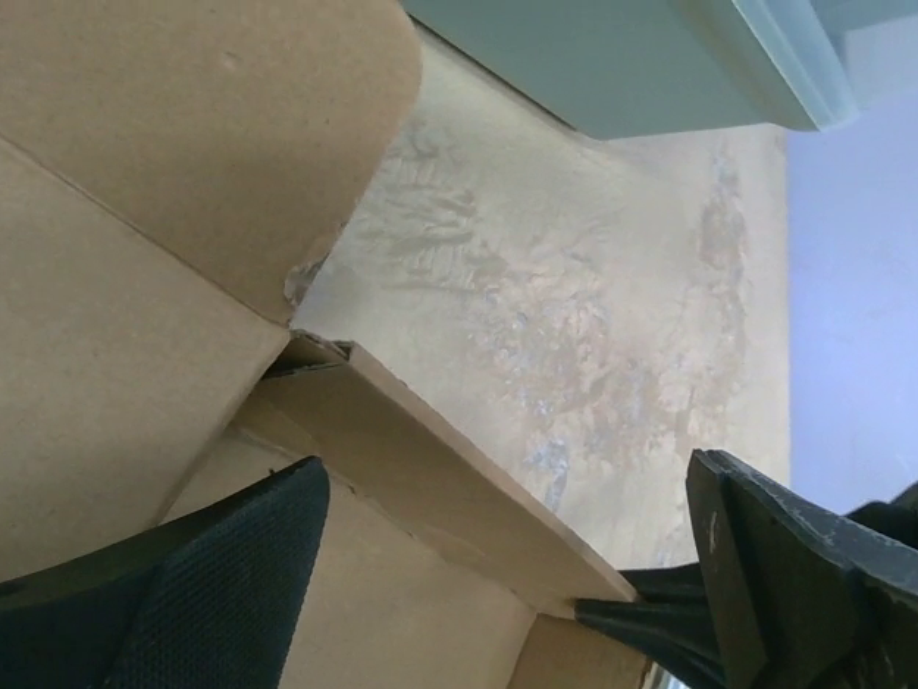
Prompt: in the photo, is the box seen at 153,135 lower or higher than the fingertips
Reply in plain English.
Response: In the photo, the box seen at 153,135 appears higher than the fingertips.

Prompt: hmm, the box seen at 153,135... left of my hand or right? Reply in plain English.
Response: Left, that's it.

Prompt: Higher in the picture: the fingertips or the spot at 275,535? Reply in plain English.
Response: In the picture, the fingertips appear higher than the spot at 275,535.

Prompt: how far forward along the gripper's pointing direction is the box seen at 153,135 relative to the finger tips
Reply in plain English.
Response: Around 0.3 in forward.

